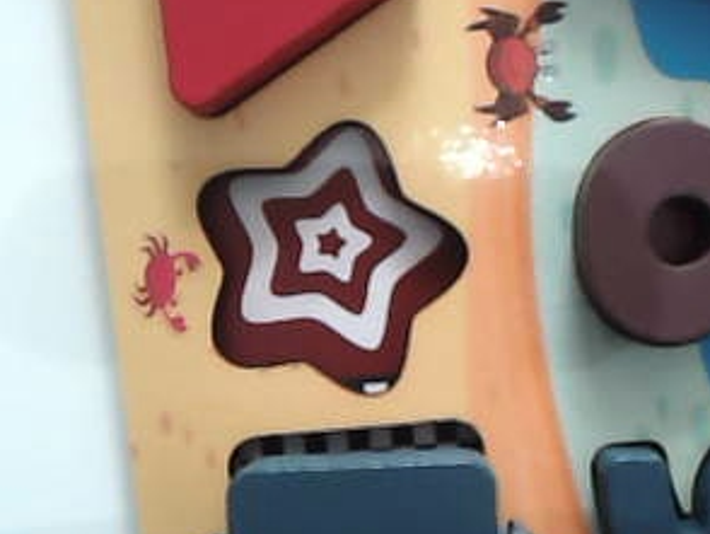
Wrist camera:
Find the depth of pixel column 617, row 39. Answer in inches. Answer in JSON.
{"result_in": 5.7}

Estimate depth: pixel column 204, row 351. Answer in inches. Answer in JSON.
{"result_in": 5.8}

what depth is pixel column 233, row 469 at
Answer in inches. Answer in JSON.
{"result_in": 5.8}

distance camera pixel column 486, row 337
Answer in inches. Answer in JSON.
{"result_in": 5.7}

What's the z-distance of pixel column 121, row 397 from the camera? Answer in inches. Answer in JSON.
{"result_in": 5.9}

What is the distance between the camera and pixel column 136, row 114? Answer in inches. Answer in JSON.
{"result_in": 5.8}

